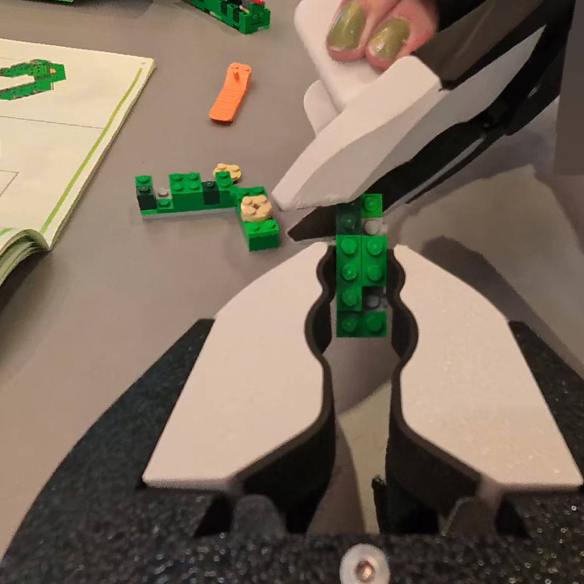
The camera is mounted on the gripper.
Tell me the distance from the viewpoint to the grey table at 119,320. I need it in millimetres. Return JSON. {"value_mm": 200}
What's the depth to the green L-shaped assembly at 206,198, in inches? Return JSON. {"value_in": 9.3}
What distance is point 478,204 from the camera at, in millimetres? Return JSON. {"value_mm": 267}
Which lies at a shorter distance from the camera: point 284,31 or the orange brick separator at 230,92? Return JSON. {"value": "orange brick separator at 230,92"}
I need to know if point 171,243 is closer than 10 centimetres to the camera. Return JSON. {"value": false}
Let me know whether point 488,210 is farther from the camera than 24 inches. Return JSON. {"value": false}
